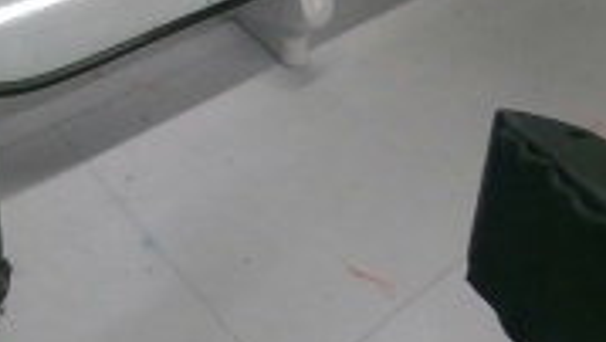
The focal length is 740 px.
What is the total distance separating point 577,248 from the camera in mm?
93

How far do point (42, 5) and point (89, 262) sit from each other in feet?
0.193

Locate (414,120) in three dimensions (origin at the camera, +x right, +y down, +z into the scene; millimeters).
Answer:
(32, -15, 232)

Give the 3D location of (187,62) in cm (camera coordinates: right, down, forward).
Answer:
(-3.4, -3.2, 21.6)

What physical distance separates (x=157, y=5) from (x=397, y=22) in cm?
10.4

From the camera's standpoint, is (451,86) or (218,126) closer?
(218,126)

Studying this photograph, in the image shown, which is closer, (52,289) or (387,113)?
(52,289)

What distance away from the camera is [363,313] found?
0.596ft

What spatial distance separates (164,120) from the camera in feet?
0.654

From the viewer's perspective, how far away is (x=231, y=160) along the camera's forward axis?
19.8 centimetres

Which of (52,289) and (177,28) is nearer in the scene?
(52,289)

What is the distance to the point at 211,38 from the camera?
0.744 feet

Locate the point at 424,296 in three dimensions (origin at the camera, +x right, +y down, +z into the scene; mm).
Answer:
(30, 32, 191)

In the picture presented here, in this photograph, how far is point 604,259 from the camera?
0.290 feet

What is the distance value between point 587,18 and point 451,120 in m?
0.095

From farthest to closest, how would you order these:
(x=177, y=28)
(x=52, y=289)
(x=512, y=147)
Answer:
(x=177, y=28)
(x=52, y=289)
(x=512, y=147)

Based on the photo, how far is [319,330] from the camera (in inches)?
6.88

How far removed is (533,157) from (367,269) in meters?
0.094

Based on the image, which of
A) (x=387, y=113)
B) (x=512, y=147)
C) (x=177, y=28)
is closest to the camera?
(x=512, y=147)

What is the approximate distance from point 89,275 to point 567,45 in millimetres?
198

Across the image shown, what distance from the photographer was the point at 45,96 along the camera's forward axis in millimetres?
191

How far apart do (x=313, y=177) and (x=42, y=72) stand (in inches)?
3.08

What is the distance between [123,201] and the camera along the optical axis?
0.179m
